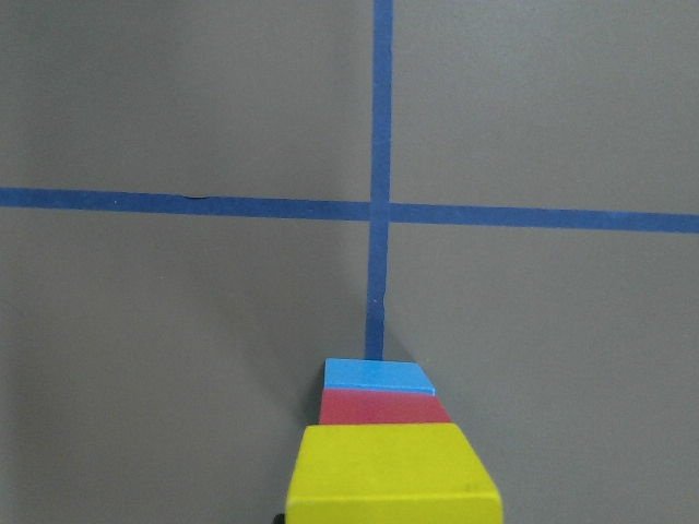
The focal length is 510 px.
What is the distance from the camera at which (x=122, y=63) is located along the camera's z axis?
26.0 centimetres

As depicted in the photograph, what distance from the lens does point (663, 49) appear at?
26.4 cm

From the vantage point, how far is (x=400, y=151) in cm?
26.5

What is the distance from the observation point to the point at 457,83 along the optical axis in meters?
0.26

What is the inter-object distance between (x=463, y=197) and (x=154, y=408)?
0.652ft

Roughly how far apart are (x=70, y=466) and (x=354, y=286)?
181 mm

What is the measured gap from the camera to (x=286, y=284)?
0.27 metres

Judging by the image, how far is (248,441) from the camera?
27.2 cm

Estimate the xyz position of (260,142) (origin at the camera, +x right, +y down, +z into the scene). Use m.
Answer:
(-0.046, -0.063, 0.263)

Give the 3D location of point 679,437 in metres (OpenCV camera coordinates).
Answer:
(0.181, 0.095, 0.276)

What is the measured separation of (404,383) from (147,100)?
192 millimetres

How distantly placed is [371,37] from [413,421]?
0.625ft

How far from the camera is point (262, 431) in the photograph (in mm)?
272

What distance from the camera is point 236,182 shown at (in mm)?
264

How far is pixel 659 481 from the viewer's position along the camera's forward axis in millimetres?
277

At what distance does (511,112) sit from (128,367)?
0.24 m

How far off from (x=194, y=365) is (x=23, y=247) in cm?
10.8

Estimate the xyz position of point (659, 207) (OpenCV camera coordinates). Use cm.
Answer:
(16.5, -3.0, 26.9)
